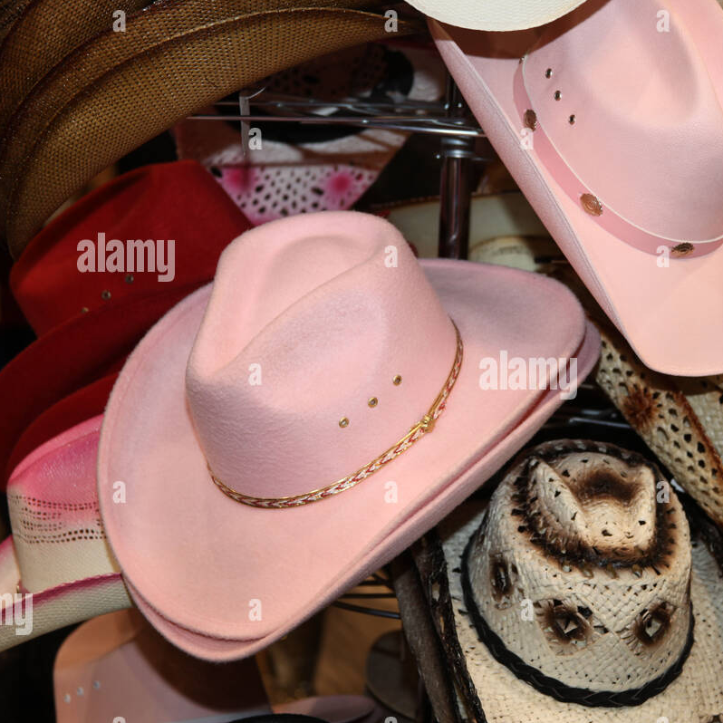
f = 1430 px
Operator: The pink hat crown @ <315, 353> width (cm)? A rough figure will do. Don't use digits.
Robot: sixteen centimetres
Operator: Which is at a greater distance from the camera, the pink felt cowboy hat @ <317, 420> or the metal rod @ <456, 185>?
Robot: the metal rod
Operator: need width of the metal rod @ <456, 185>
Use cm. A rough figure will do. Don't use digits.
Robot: two centimetres
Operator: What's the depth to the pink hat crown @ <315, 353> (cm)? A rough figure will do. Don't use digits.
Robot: eighty-seven centimetres
